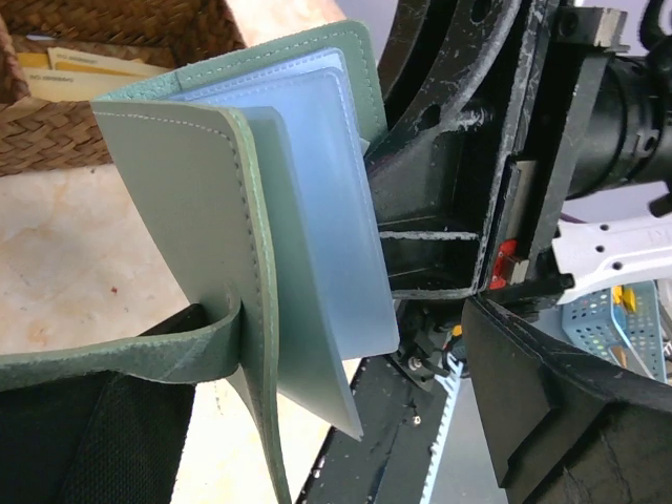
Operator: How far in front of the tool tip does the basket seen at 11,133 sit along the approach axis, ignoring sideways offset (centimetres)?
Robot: 10.3
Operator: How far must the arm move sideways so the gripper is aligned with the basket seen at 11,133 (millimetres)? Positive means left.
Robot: 161
